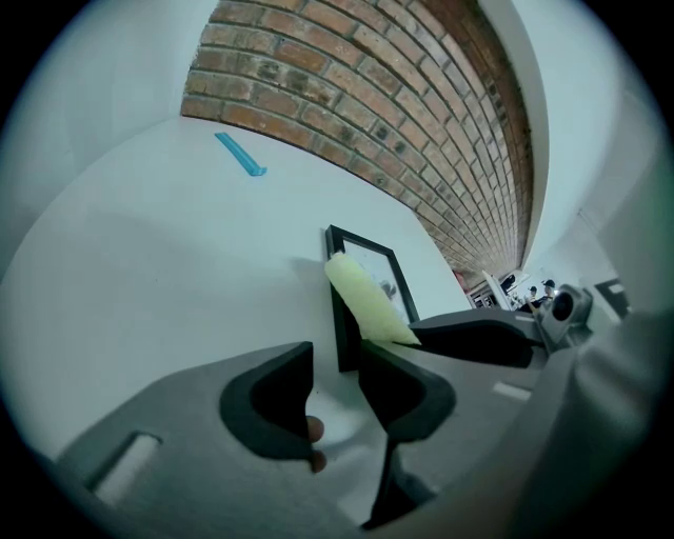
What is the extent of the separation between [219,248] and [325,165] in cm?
36.0

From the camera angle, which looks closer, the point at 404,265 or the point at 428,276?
the point at 404,265

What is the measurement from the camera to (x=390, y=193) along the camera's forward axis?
20.88 inches

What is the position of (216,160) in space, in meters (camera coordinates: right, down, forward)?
(-0.167, -0.148, 0.167)

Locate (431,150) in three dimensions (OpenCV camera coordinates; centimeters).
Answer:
(31.5, -38.3, 40.8)

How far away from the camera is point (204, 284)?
0.296 ft

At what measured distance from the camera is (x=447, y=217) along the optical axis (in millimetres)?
699

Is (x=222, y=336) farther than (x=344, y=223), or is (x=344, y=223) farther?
(x=344, y=223)

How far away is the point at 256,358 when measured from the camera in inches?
2.41

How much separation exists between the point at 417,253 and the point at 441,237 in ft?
2.274

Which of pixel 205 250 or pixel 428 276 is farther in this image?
pixel 428 276

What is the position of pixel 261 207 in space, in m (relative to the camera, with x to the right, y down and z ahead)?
(-0.081, -0.064, 0.160)

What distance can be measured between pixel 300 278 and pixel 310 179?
213 mm

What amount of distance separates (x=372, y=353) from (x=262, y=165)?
0.284 meters

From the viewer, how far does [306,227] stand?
0.590 ft

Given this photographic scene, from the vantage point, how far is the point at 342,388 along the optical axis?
0.319ft

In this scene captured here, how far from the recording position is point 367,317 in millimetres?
104

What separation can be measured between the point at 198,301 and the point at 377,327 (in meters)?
0.120

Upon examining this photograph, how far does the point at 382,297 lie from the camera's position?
0.352 feet

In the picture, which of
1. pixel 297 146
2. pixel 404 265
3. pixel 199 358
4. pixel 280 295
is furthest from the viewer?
pixel 297 146

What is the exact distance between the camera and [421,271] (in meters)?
0.285

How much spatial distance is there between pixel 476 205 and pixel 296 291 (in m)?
1.020

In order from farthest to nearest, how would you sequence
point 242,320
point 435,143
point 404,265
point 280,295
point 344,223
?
point 435,143, point 404,265, point 344,223, point 280,295, point 242,320
